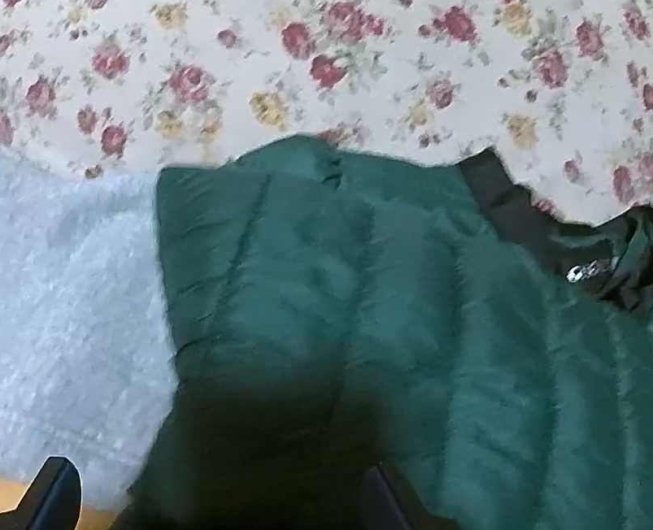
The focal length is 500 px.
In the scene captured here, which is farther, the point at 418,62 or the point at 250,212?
the point at 418,62

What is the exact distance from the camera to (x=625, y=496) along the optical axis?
16.4 cm

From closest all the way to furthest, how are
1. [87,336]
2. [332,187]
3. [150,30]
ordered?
[87,336], [332,187], [150,30]

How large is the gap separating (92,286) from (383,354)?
0.144m

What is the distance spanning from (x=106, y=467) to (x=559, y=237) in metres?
0.278

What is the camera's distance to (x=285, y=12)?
32.0cm

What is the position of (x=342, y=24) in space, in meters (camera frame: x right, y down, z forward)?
(0.018, -0.165, 0.318)

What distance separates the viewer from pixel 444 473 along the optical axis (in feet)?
0.575

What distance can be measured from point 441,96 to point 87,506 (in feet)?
1.045

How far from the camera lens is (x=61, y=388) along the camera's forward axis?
18.3 cm

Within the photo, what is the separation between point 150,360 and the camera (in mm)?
221

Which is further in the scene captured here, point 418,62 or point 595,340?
point 418,62

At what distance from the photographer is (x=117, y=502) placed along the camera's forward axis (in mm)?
171

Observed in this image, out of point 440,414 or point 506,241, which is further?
point 506,241

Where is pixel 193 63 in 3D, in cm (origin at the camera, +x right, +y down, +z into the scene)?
(-8.4, -14.2, 32.0)

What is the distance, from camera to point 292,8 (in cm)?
31.9

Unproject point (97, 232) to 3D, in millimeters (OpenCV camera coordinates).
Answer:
(-127, -22, 263)

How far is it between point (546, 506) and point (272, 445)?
11.2 centimetres

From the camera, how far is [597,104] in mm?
331

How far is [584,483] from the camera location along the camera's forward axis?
17.0 centimetres

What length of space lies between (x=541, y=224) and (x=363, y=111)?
0.437 feet

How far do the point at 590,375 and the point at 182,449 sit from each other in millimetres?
181

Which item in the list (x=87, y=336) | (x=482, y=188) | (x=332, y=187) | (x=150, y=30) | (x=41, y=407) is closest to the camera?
(x=41, y=407)
